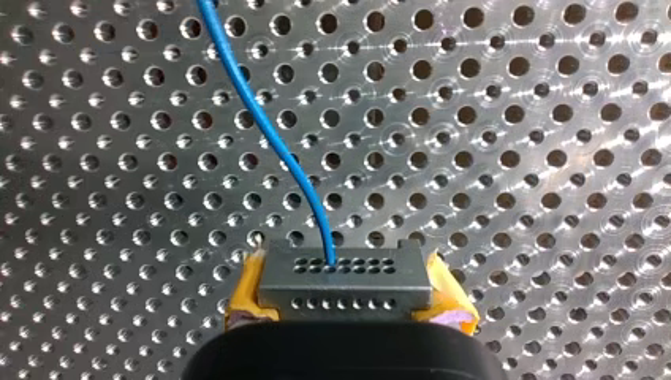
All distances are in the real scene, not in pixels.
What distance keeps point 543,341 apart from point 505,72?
13.8 centimetres

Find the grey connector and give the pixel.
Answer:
[345, 284]

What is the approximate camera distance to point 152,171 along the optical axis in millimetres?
235

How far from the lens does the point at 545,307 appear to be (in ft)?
0.784

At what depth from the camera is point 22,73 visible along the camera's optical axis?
224mm

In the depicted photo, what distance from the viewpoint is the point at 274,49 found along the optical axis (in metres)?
0.209

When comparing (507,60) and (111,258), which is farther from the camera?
(111,258)

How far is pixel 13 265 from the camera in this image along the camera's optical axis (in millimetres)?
262

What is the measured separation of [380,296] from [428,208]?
0.395 feet

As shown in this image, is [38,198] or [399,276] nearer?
[399,276]

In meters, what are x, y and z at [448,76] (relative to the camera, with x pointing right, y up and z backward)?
(0.048, 0.055, -0.206)

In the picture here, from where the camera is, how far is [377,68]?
8.28 inches

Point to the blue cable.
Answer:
(268, 132)

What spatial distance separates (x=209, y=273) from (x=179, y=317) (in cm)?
3.4

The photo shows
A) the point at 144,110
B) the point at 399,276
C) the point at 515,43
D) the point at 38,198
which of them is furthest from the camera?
the point at 38,198

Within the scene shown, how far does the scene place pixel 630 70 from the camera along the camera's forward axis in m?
0.198

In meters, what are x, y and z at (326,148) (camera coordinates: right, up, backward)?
(-0.005, 0.026, -0.222)

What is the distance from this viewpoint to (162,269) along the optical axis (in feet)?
0.831

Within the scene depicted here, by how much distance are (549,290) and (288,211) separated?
134 millimetres
